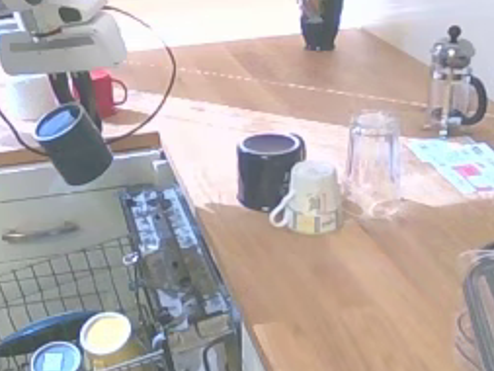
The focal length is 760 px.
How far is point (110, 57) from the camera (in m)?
1.076
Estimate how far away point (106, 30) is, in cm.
106.0
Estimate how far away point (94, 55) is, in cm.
108.5
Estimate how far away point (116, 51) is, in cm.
107.4
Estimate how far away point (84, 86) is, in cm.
113.9
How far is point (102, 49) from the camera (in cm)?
107.4
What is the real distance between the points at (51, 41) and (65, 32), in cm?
4.4
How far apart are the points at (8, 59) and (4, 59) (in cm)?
0.7
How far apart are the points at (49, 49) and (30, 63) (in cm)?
4.6
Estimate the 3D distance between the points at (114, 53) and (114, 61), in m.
0.013
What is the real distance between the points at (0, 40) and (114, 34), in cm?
18.1
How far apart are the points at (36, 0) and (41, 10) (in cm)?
8.2
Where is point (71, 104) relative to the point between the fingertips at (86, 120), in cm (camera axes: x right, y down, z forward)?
-2.1, -2.3, -2.2
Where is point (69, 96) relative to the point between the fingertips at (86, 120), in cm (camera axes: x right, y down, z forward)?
-2.3, -3.4, -3.0
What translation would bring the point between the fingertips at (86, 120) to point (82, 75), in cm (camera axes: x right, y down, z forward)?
0.3, -6.3, -6.2
